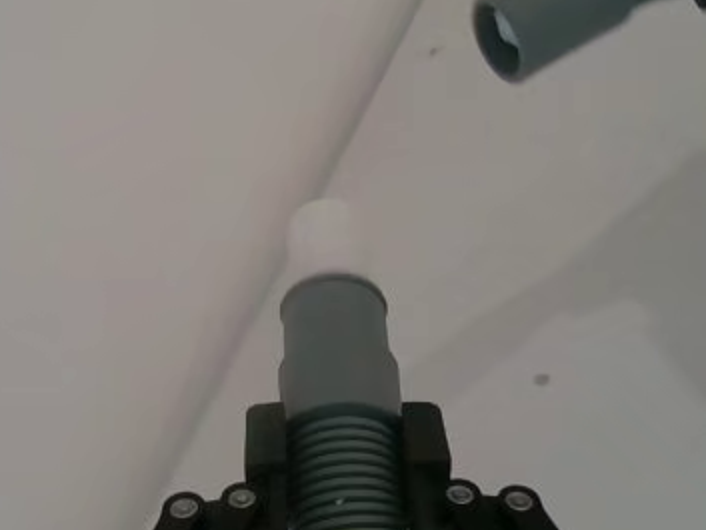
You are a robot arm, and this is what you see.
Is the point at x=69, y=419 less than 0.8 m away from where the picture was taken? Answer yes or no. Yes
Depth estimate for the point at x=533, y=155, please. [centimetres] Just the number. 40.6
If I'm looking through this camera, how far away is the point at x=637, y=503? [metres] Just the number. 0.241
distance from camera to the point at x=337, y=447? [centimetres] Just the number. 14.5
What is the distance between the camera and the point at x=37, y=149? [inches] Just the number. 14.6
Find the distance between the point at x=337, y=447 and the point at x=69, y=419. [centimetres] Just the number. 27.3
